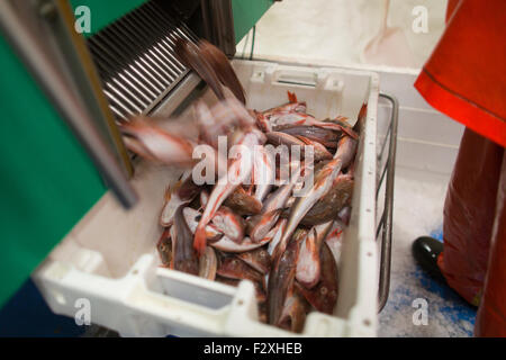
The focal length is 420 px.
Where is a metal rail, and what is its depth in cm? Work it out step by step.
Location: (389, 201)
Edge pixels: (378, 312), (391, 96)
Size in the image = sqrt((391 - 378)^2 + (312 - 96)^2) = 216 px
Actual size ≈ 42.1 cm
Distance from the camera = focal length * actual size / size in the image = 420 * 42.1 / 216 = 81.9 cm
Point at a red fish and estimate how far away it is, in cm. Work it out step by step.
Location: (227, 187)
Edge pixels: (193, 246), (256, 132)
Size in the image = sqrt((256 - 193)^2 + (246 - 132)^2) = 130 px
Actual size ≈ 28.4 cm
Distance from the camera = focal length * actual size / size in the image = 420 * 28.4 / 130 = 91.8 cm
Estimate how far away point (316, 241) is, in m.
0.87
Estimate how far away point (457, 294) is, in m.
1.18
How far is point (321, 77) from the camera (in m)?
1.15
